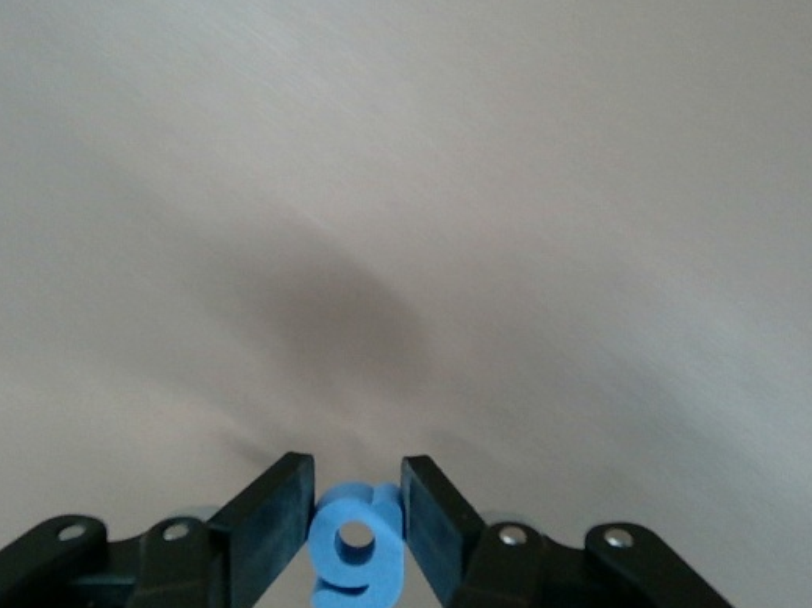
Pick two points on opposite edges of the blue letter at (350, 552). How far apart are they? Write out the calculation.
True span ≈ 2.2 cm
Edge pixels: (310, 552), (404, 552)
Apparent span = 404 − 310 = 94 px
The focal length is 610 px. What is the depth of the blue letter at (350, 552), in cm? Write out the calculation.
Distance = focal length × true span ÷ apparent span = 610 × 2.2 ÷ 94 = 14.3 cm
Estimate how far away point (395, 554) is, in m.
0.141
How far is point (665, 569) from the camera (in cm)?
9.6
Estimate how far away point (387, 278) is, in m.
0.188
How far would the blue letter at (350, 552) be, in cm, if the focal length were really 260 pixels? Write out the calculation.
Distance = focal length × true span ÷ apparent span = 260 × 2.2 ÷ 94 = 6.1 cm
